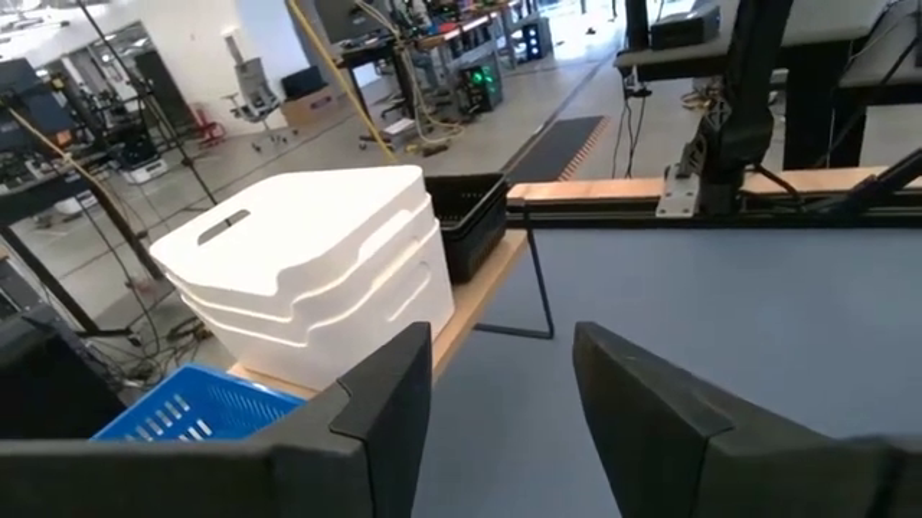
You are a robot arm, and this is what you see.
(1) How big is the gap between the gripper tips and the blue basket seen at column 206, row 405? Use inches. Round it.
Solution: The gap is 12 inches.
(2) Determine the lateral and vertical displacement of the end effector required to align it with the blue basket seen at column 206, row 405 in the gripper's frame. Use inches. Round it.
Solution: Shift 8 inches to the left and 6 inches down.
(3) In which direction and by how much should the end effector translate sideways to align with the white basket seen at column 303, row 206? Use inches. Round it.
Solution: About 6 inches to the left, I think.
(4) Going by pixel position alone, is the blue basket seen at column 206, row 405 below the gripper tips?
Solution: Yes.
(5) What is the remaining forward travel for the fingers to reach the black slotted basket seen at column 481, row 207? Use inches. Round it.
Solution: Approx. 12 inches.
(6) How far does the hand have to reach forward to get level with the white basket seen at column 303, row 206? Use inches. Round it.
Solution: Approx. 12 inches.
